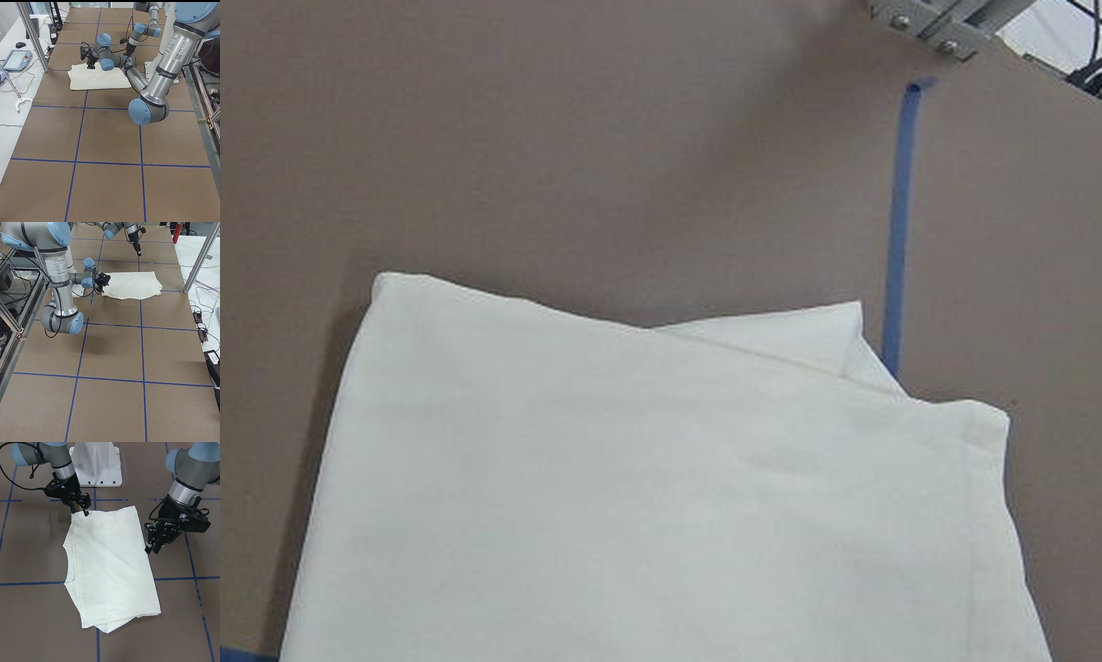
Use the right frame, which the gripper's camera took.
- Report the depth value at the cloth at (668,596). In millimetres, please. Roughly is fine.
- Roughly 366 millimeters.
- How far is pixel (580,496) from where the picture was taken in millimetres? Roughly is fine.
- Roughly 363 millimeters.
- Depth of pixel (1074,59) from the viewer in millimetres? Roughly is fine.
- Roughly 761 millimeters.
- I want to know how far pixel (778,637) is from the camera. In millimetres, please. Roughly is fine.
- Roughly 381 millimeters.
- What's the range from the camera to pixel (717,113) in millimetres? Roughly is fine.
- Roughly 455 millimeters.
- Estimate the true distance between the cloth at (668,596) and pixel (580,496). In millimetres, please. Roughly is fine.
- Roughly 50 millimeters.
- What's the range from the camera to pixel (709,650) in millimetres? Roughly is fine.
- Roughly 367 millimeters.
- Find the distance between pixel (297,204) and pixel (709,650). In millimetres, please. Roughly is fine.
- Roughly 226 millimeters.
